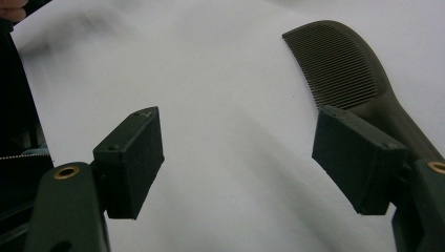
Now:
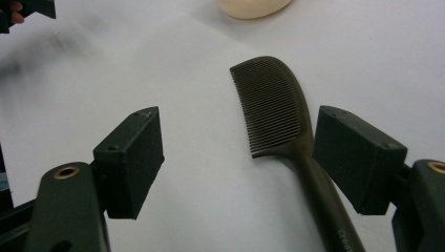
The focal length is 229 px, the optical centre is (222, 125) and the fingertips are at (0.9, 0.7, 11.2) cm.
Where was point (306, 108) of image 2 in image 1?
[382, 69]
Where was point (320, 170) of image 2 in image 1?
[413, 129]
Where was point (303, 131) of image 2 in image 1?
[383, 91]
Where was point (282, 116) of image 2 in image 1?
[353, 77]
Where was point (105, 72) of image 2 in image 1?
[140, 46]
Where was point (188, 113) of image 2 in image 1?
[239, 80]
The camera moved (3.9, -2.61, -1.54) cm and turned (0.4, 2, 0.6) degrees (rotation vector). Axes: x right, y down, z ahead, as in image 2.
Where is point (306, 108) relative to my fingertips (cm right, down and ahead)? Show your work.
In image 1: (382, 69)
Lens distortion: small
Corrected for the turn = (382, 69) rotated by (-0.4, -2, -0.6) degrees = (370, 70)
Disparity in x = 370 - 306 = 64 px
Pixels from centre = 370 - 222 = 148 px
Depth = (focal length * move right - pixels from centre * move ahead) / disparity = (229 * 3.9 - 148 * (-1.54)) / 64 = (893.1 - (-227.92)) / 64 = 1121.02 / 64 = 17.5 cm
Right of the camera = (x - centre x) * depth / focal length = (306 - 222) * 17.5 / 229 = 6.4 cm
Down from the camera = (y - centre y) * depth / focal length = (108 - 125) * 17.5 / 229 = -1.3 cm
Offset = (right, down, depth) - fingertips = (6.4, -1.3, 17.5) - (0.9, 0.7, 11.2) = (5.5, -2.0, 6.3) cm
Between the fingers? no
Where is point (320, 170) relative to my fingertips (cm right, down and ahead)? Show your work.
In image 1: (413, 129)
Lens distortion: small
Corrected for the turn = (413, 129) rotated by (-0.4, -2, -0.6) degrees = (400, 129)
Disparity in x = 400 - 320 = 80 px
Pixels from centre = 400 - 222 = 178 px
Depth = (focal length * move right - pixels from centre * move ahead) / disparity = (229 * 3.9 - 178 * (-1.54)) / 80 = (893.1 - (-274.12)) / 80 = 1167.22 / 80 = 14.6 cm
Right of the camera = (x - centre x) * depth / focal length = (320 - 222) * 14.6 / 229 = 6.2 cm
Down from the camera = (y - centre y) * depth / focal length = (170 - 125) * 14.6 / 229 = 2.9 cm
Offset = (right, down, depth) - fingertips = (6.2, 2.9, 14.6) - (0.9, 0.7, 11.2) = (5.3, 2.2, 3.4) cm
Between the fingers? no
